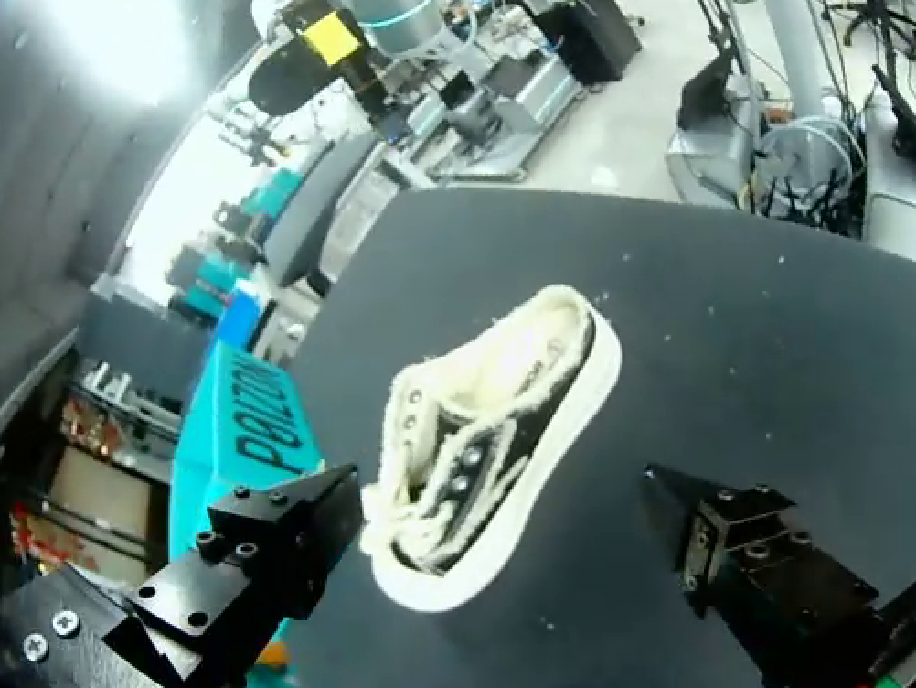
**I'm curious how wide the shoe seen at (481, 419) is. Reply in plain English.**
I'd put it at 121 mm.

